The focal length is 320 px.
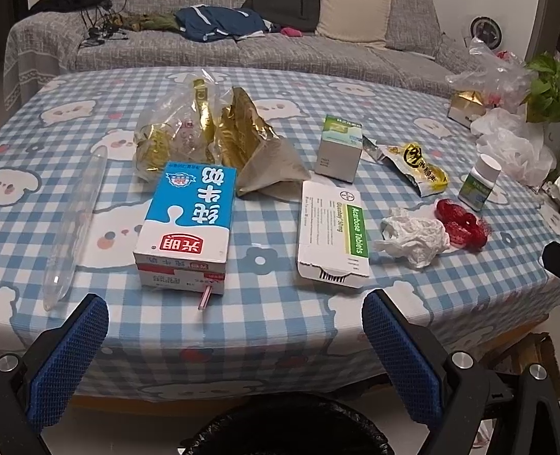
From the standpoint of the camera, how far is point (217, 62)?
0.976 m

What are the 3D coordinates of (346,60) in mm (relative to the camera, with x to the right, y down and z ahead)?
(275, -631, 1076)

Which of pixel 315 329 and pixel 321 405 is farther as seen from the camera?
pixel 321 405

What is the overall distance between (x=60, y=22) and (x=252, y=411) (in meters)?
1.288

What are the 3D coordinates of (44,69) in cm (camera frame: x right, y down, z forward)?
(-83.4, -57.5, 80.3)

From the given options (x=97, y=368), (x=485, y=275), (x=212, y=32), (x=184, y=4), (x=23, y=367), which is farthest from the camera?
(x=184, y=4)

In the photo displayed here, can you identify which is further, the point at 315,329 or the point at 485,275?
the point at 485,275

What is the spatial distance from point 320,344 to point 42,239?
25.9cm

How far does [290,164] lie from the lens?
30.0 centimetres

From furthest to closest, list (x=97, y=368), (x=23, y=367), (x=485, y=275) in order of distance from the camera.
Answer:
(x=485, y=275), (x=97, y=368), (x=23, y=367)

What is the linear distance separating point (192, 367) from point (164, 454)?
0.436 metres

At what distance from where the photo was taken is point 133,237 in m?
0.256

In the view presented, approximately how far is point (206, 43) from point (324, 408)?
1.135 m

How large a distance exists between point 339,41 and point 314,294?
147.3 cm

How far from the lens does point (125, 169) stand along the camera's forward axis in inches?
12.65

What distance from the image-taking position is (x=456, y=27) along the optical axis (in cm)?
167.9

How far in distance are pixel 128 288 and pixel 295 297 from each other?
13.0cm

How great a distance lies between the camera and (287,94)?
550 mm

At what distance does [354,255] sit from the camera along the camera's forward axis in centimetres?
25.6

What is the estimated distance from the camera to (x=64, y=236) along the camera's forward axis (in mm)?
238

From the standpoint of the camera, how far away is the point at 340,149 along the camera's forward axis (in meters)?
0.342

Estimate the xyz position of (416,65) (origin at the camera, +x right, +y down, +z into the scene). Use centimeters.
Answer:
(71.3, -78.6, 133.1)

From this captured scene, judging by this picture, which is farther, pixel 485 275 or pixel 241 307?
pixel 485 275
